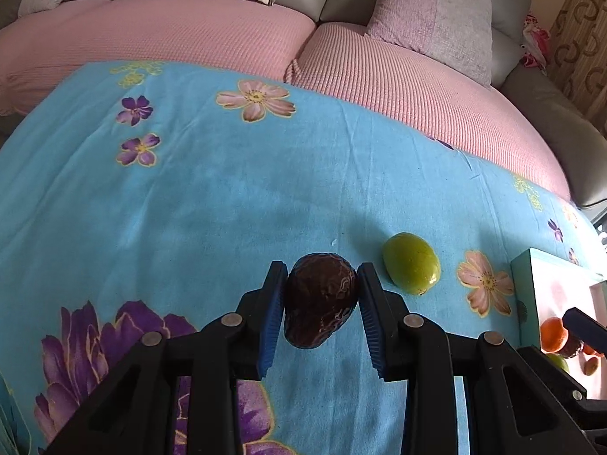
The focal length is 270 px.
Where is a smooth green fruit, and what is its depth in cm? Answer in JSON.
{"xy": [412, 262], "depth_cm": 18.0}
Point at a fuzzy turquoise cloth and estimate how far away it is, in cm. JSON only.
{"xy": [182, 204], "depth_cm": 18.2}
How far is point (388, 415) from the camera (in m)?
0.128
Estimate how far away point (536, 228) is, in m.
0.299
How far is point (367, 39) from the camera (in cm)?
56.8
